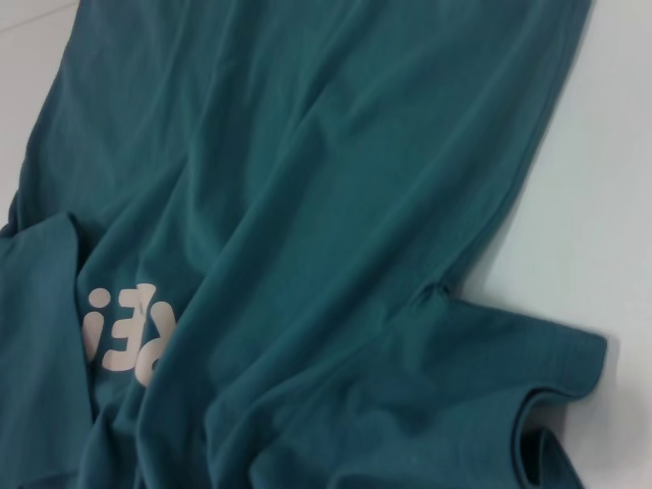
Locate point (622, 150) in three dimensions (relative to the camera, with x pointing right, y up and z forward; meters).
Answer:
(0.121, 0.040, 0.259)

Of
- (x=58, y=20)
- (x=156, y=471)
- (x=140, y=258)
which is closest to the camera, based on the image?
(x=156, y=471)

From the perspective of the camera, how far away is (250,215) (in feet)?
1.145

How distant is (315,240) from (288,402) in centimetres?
8.4

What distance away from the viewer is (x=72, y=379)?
40.6 cm

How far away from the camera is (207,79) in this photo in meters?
0.443

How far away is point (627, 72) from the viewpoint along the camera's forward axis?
0.883 feet

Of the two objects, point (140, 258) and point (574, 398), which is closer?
point (574, 398)

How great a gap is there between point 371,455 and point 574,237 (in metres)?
0.126

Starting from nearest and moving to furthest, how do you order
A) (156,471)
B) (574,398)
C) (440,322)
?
(574,398) < (440,322) < (156,471)

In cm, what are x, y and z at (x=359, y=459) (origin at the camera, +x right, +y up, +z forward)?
(1.2, -9.3, 27.1)

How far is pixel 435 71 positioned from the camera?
322 mm

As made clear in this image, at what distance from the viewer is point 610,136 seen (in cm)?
26.4

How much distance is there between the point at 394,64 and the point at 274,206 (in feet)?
0.336

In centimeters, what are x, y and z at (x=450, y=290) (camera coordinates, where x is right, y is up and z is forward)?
(5.4, -2.0, 28.2)

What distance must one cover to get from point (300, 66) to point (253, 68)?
3.9 cm

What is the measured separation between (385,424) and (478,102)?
15.7 cm

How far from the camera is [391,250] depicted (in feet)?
0.958

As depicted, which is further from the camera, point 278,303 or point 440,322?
point 278,303

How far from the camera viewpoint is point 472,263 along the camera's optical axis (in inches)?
11.12

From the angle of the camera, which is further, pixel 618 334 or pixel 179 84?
pixel 179 84

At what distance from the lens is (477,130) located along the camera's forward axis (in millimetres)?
294

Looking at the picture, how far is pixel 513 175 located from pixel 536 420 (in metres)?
0.106
